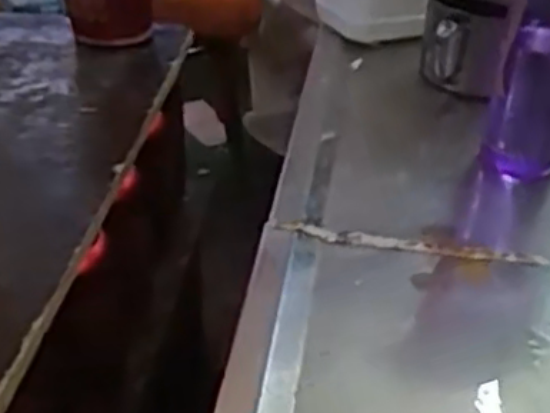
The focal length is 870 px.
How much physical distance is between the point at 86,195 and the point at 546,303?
1.120 feet

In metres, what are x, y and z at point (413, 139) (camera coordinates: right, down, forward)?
(0.139, -0.067, 0.861)

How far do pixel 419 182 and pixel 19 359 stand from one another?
42.9 cm

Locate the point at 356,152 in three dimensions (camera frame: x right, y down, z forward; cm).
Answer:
(7.1, -4.7, 75.2)

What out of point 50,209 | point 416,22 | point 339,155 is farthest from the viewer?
point 416,22

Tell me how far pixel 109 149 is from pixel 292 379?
10.18 inches

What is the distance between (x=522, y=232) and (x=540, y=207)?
0.089 ft

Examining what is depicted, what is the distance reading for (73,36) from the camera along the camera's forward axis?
853 millimetres

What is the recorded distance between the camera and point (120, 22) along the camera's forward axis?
83.4 centimetres

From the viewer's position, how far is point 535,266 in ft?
2.11

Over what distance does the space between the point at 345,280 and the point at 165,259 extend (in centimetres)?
26.9

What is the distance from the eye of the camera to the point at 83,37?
0.85m

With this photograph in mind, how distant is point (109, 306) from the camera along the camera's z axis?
73.2 centimetres

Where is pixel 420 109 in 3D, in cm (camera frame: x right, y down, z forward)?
(14.9, -9.9, 87.7)

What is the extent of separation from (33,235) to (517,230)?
1.312 ft

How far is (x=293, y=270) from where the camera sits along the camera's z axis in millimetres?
600

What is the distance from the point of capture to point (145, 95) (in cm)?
76.3

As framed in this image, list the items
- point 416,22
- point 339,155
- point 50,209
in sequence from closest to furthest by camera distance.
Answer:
point 50,209 < point 339,155 < point 416,22

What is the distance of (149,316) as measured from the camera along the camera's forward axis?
0.80 metres

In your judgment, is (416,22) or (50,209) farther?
(416,22)

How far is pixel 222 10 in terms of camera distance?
1.59 metres

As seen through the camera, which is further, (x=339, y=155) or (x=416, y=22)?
(x=416, y=22)
